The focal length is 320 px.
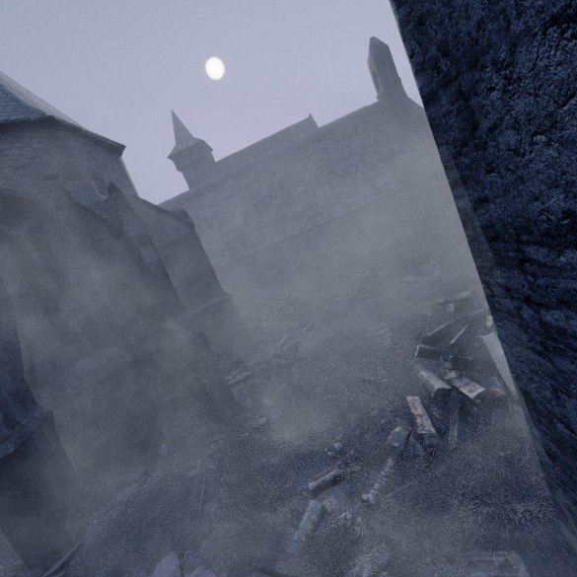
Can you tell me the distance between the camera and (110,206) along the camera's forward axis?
627 cm

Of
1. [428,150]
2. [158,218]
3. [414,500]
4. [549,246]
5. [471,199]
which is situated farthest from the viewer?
[428,150]

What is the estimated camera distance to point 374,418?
5.05 meters

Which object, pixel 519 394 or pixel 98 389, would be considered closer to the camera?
pixel 519 394

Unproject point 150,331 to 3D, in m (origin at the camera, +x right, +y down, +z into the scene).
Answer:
(-3.05, 0.95, 6.93)

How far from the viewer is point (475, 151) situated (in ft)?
6.15

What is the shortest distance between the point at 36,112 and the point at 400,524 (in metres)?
9.30

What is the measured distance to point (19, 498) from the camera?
15.5 feet

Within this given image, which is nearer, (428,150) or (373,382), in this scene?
(373,382)

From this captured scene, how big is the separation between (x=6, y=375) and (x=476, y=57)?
24.3 feet

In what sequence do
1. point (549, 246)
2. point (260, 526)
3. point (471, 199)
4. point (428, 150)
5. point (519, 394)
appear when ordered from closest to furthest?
point (549, 246), point (471, 199), point (519, 394), point (260, 526), point (428, 150)

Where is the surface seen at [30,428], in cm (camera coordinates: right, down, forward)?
(-422, 228, 513)

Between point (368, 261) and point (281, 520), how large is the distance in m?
12.5

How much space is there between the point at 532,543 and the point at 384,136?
22.2 meters

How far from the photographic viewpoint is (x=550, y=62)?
47.9 inches

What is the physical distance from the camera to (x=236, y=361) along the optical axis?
1018cm

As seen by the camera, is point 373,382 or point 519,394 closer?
point 519,394

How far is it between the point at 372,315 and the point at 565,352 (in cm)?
788

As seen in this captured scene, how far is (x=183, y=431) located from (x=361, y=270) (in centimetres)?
979

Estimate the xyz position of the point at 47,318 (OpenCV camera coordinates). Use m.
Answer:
(-4.95, 0.60, 6.43)

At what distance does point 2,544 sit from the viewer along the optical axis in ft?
19.5

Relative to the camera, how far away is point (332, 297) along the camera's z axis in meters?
12.9

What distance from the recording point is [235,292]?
1990cm
